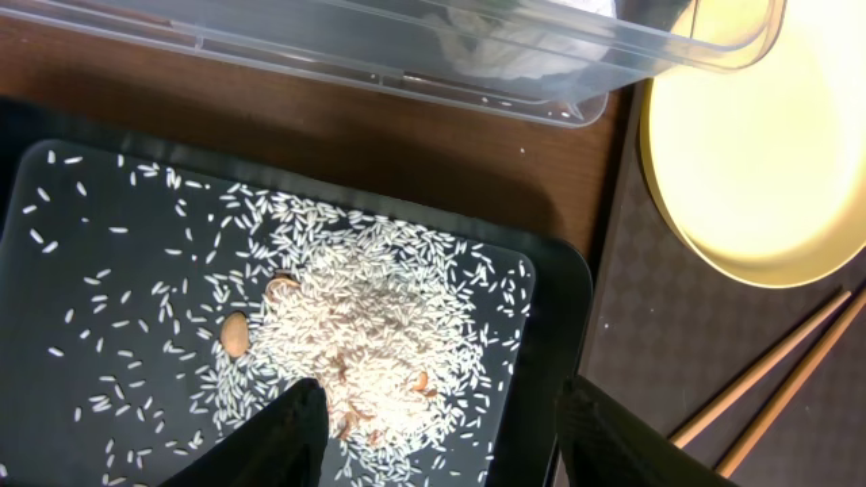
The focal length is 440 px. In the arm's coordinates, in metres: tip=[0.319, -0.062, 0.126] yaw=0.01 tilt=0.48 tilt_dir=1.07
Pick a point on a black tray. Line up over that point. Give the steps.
Black tray: pixel (31, 126)
Spot straight below the gripper: (372, 300)
Error right in the image ≈ -0.139 m
Error up in the image ≈ 0.076 m
Image right, in the arm's axes = (cos(yaw), sin(yaw)) = (cos(0.01), sin(0.01)) = (1.000, 0.010)
Image up, in the arm's axes = (-sin(yaw), cos(yaw)) = (-0.010, 1.000)
Move = error right × image right + error up × image up = -0.139 × (1.000, 0.010) + 0.076 × (-0.010, 1.000) = (-0.140, 0.075) m
New position = tip + move = (0.319, -0.062) + (-0.140, 0.075) = (0.179, 0.013) m
Length of the move = √((-0.140)² + 0.075²) = 0.159 m
Lined up already (within 0.02 m)? 0.159 ≥ 0.02, so no
